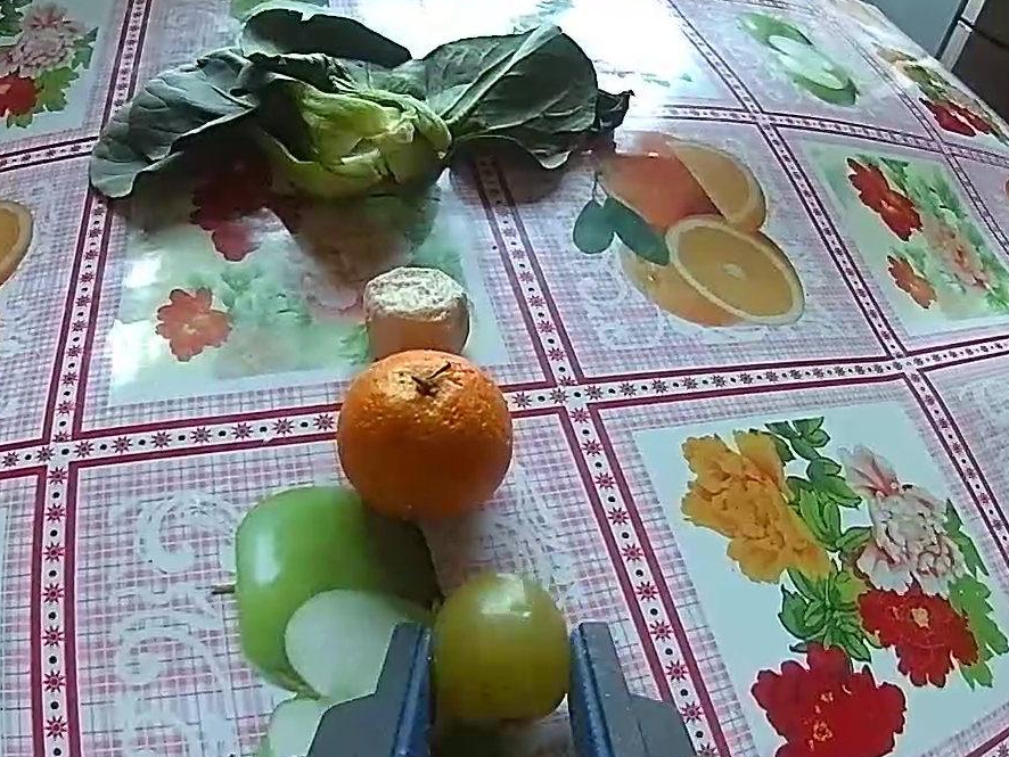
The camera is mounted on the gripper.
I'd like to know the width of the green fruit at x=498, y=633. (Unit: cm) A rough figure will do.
2cm
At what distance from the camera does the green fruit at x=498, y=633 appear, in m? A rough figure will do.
0.11m
